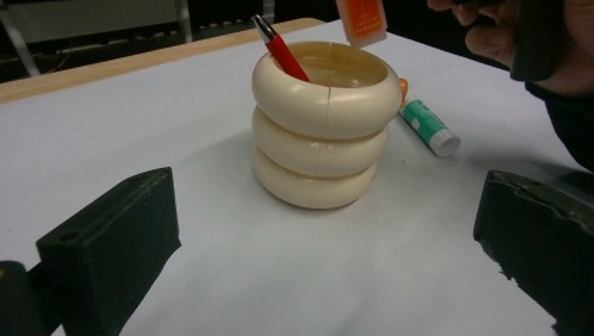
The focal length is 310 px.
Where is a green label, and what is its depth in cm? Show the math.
Position in the image: (426, 122)
Edge pixels: (414, 128), (430, 112)
Span in the image = sqrt((430 - 414)^2 + (128 - 112)^2) = 23 px
Actual span ≈ 2.3 cm
Depth = focal length * actual span / span in the image = 310 * 2.3 / 23 = 31.0 cm
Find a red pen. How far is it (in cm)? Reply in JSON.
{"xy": [279, 51], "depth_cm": 19.9}
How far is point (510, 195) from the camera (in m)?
0.074
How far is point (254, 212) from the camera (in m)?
0.231
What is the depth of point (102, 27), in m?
1.482
